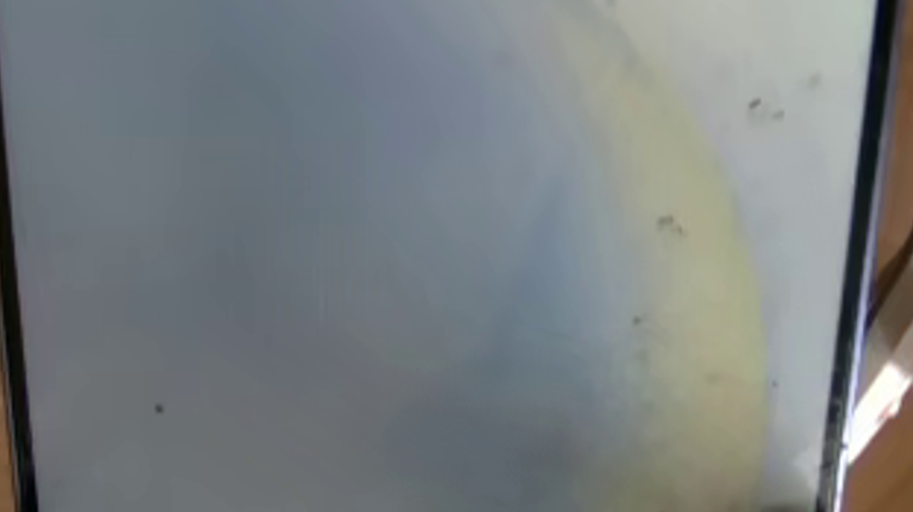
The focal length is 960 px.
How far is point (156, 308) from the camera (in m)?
0.08
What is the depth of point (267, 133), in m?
0.08
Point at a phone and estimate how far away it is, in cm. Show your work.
Position in the image: (434, 21)
Opposite edges: (1, 289), (864, 289)
Size in the image = 864 - 1 = 863 px
True size: about 7.5 cm
Depth = focal length * true size / size in the image = 960 * 7.5 / 863 = 8.3 cm
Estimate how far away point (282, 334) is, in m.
0.08
